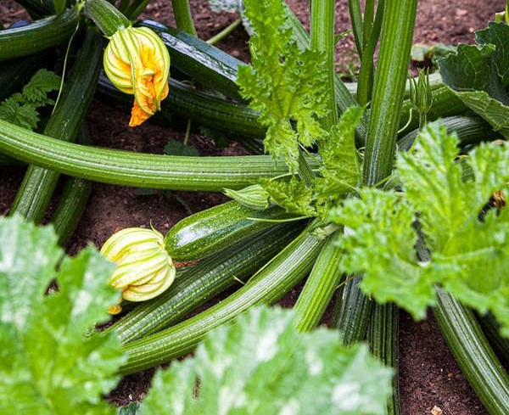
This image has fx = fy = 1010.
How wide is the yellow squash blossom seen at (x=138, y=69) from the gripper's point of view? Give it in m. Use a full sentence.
The yellow squash blossom seen at (x=138, y=69) is approximately 0.066m in width.
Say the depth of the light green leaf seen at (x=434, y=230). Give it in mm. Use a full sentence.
The light green leaf seen at (x=434, y=230) is at a depth of 806mm.
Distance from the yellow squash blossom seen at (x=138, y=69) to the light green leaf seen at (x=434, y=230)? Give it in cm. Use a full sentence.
The yellow squash blossom seen at (x=138, y=69) lies at a distance from the light green leaf seen at (x=434, y=230) of about 40.4cm.
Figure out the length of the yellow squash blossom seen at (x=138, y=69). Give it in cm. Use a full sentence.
Along its longest axis, the yellow squash blossom seen at (x=138, y=69) measures 9.7cm.
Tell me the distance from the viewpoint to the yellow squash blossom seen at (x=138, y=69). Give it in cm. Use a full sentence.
The yellow squash blossom seen at (x=138, y=69) lies at roughly 106.4cm from the camera.
